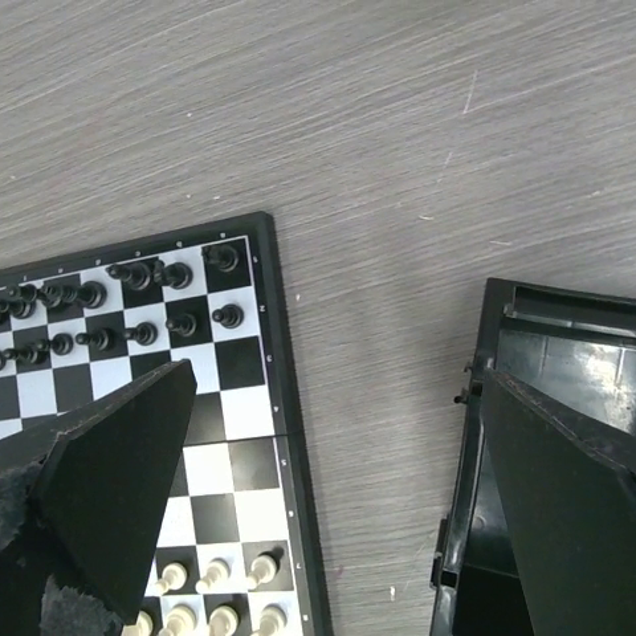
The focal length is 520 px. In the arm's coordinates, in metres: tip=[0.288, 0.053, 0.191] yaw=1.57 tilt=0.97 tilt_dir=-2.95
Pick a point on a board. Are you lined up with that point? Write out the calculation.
Board: at (240, 502)
Going straight down, the gripper lands at: (416, 365)
Gap right in the picture ~ -0.109 m
Gap up in the picture ~ -0.088 m
Picture right, in the arm's axes = (cos(yaw), sin(yaw)) = (cos(1.57), sin(1.57)) = (0.001, 1.000)
Picture up, in the arm's axes = (-sin(yaw), cos(yaw)) = (-1.000, 0.001)
Move = gap right * picture right + gap up * picture up = -0.109 * (0.001, 1.000) + (-0.088) * (-1.000, 0.001) = (0.088, -0.109) m
Goal = tip + move = (0.288, 0.053) + (0.088, -0.109) = (0.376, -0.056) m
Distance to move = sqrt(0.088**2 + (-0.109)**2) = 0.140 m
Lined up (within 0.02 m)? 0.140 >= 0.02, so no
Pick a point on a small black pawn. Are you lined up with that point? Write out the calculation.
Small black pawn: at (143, 331)
Going straight down, the gripper lands at: (416, 365)
Gap right in the picture ~ -0.174 m
Gap up in the picture ~ 0.020 m
Picture right, in the arm's axes = (cos(yaw), sin(yaw)) = (cos(1.57), sin(1.57)) = (0.001, 1.000)
Picture up, in the arm's axes = (-sin(yaw), cos(yaw)) = (-1.000, 0.001)
Move = gap right * picture right + gap up * picture up = -0.174 * (0.001, 1.000) + 0.020 * (-1.000, 0.001) = (-0.020, -0.174) m
Goal = tip + move = (0.288, 0.053) + (-0.020, -0.174) = (0.268, -0.121) m
Distance to move = sqrt((-0.020)**2 + (-0.174)**2) = 0.175 m
Lined up (within 0.02 m)? 0.175 >= 0.02, so no
